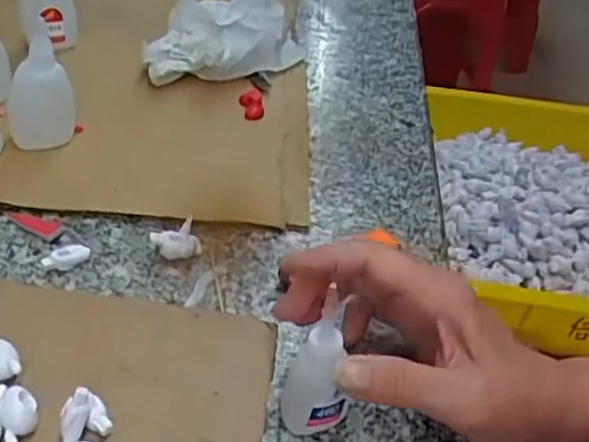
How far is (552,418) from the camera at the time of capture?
312 mm

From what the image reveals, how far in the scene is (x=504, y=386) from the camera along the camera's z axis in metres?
0.293

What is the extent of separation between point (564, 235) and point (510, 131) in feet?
0.851

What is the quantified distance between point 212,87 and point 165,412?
0.303m

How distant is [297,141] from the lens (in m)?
0.516

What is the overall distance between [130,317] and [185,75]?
0.791 ft

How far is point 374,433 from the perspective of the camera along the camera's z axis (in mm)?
345

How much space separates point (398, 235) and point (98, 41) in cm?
31.4

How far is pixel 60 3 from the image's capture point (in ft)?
1.831

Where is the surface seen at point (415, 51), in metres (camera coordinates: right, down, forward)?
(0.119, -0.167, 0.663)

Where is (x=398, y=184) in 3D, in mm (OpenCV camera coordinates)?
(77, -27, 502)

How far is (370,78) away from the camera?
616 mm

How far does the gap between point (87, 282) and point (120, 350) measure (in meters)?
0.061

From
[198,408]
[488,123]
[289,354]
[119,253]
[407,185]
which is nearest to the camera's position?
[198,408]

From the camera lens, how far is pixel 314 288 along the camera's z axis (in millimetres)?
335

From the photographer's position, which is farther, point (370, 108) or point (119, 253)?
point (370, 108)

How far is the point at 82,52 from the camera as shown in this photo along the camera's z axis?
0.575m

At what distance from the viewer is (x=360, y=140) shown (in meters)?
0.537

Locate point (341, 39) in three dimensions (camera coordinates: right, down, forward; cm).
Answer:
(4.8, -18.4, 67.9)

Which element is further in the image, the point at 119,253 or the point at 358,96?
the point at 358,96

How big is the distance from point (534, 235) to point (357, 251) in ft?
1.721

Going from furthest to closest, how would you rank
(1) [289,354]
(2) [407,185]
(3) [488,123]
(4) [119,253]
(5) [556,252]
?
1. (3) [488,123]
2. (5) [556,252]
3. (2) [407,185]
4. (4) [119,253]
5. (1) [289,354]

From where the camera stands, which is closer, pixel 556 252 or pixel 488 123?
pixel 556 252
